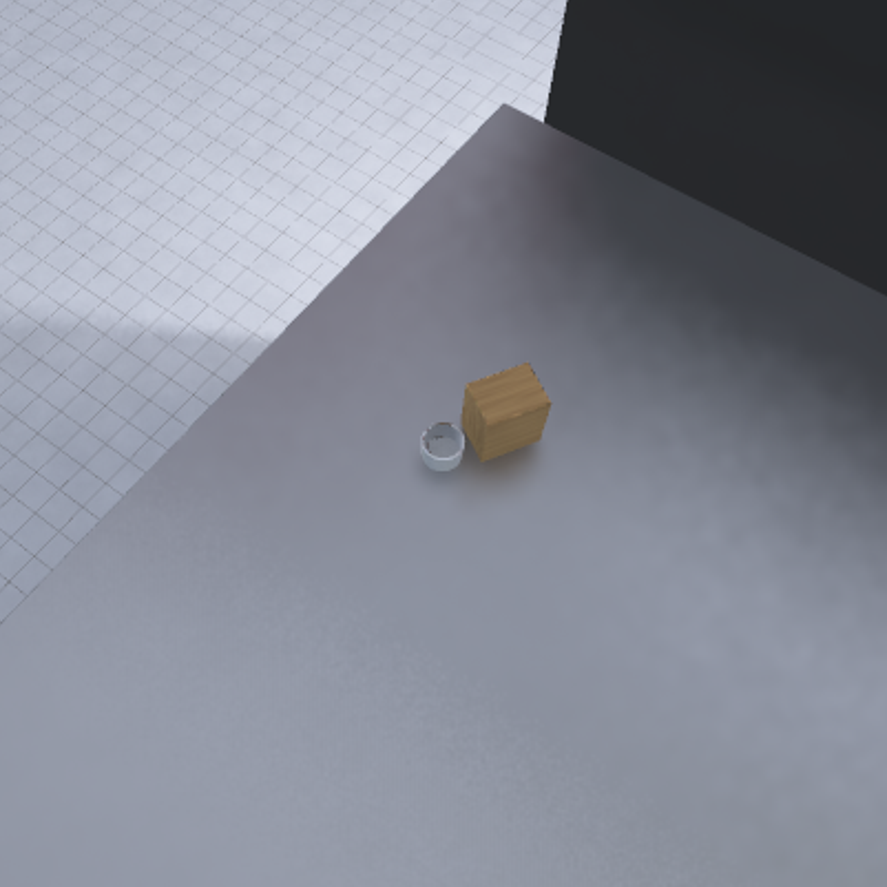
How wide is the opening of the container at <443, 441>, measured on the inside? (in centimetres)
3.1 cm
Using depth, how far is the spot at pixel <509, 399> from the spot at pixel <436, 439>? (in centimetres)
7.9 cm
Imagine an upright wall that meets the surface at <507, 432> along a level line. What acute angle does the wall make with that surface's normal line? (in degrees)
90°
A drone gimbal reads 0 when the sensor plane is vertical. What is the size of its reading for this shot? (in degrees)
61°
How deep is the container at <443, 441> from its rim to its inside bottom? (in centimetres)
1.8 cm
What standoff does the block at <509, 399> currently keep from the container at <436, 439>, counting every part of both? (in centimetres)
0.9 cm
